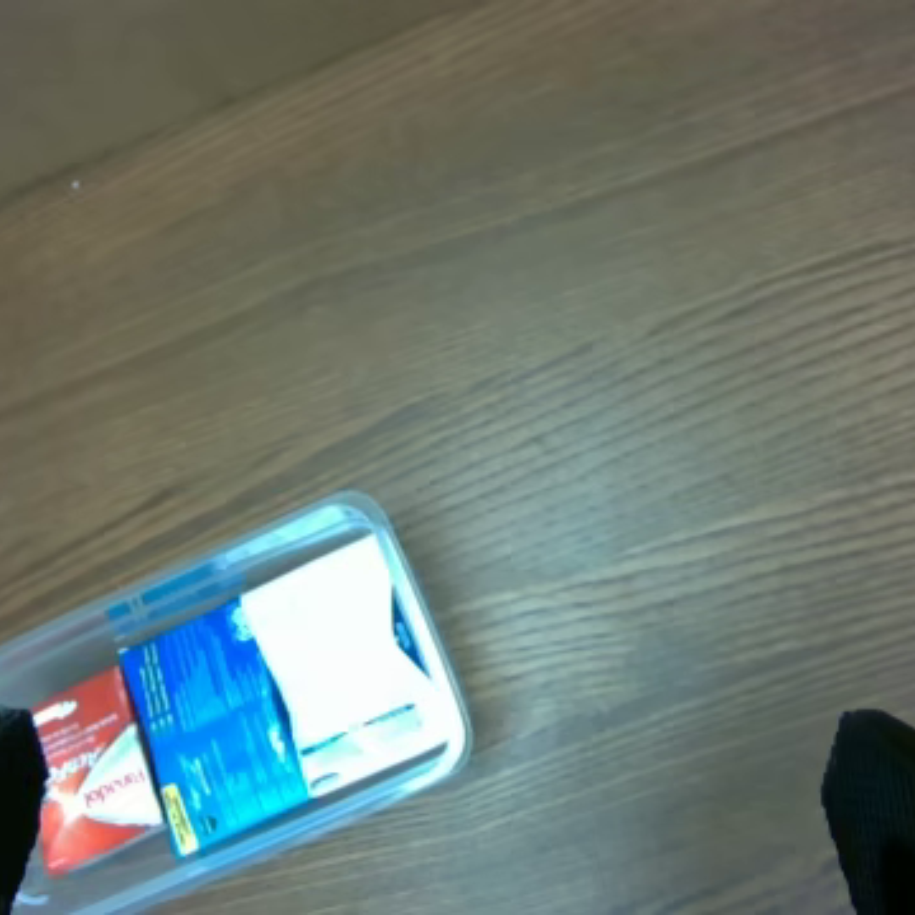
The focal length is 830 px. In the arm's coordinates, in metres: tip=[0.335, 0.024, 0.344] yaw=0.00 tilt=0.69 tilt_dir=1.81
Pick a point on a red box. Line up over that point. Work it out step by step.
Red box: pixel (100, 814)
Spot straight below the gripper: (553, 675)
Offset right in the picture ≈ -0.238 m
Offset up in the picture ≈ -0.074 m
Picture right, in the arm's axes = (cos(yaw), sin(yaw)) = (cos(0.00), sin(0.00)) = (1.000, 0.000)
Picture up, in the arm's axes = (-sin(yaw), cos(yaw)) = (0.000, 1.000)
Move = offset right * picture right + offset up * picture up = -0.238 * (1.000, 0.000) + (-0.074) * (0.000, 1.000) = (-0.238, -0.074) m
Target = tip + move = (0.335, 0.024) + (-0.238, -0.074) = (0.097, -0.050) m
Length of the move = sqrt((-0.238)^2 + (-0.074)^2) = 0.249 m
Lined up before the move (within 0.02 m)? 0.249 >= 0.02, so no
